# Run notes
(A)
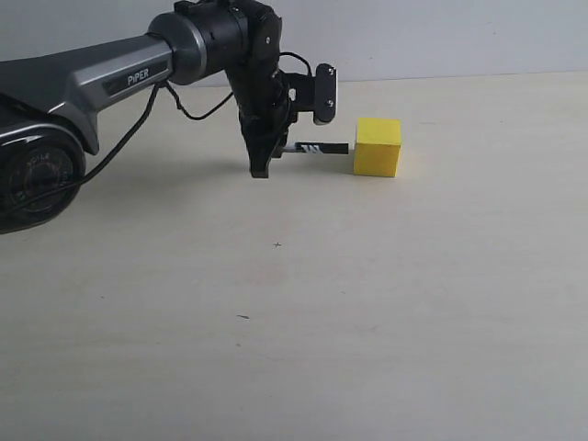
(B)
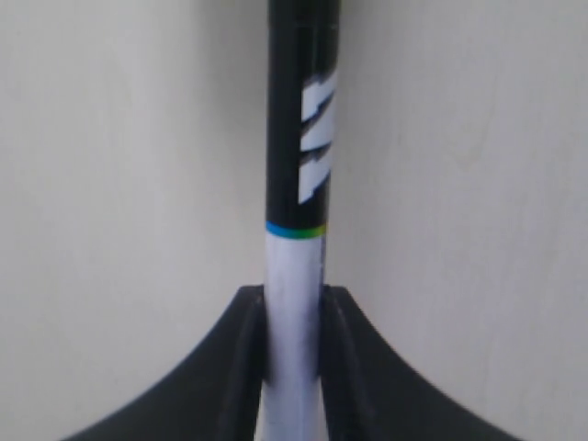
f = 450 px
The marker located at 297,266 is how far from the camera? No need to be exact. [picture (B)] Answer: 96 millimeters.
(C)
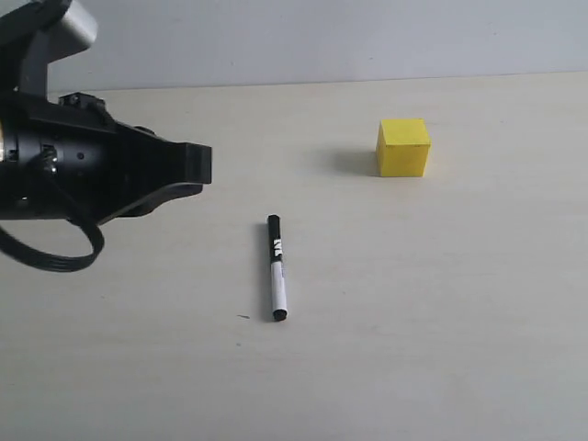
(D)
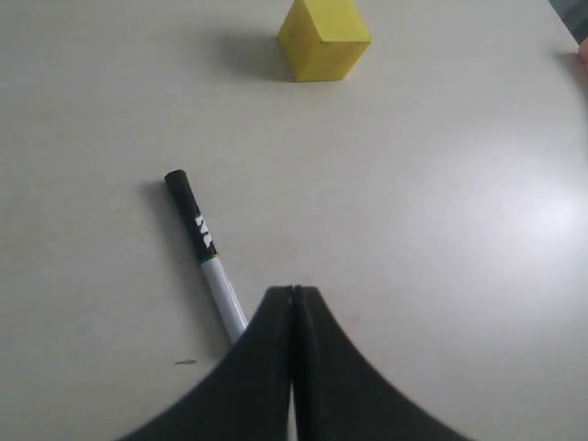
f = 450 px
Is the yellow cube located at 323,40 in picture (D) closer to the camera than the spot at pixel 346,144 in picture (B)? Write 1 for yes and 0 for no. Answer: 0
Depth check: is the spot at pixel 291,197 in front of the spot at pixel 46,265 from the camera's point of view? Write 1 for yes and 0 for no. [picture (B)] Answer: 1
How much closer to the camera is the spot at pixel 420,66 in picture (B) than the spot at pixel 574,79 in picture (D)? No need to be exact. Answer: 540 millimeters.
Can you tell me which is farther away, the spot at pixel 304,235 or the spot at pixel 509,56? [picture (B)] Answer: The spot at pixel 509,56.
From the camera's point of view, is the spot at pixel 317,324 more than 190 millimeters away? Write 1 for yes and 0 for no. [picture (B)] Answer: 0
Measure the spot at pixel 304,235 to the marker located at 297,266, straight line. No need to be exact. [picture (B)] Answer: 7 millimeters.
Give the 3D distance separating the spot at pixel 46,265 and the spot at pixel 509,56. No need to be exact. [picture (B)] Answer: 204 millimeters.
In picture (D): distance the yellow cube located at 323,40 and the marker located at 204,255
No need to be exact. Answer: 224 millimeters.
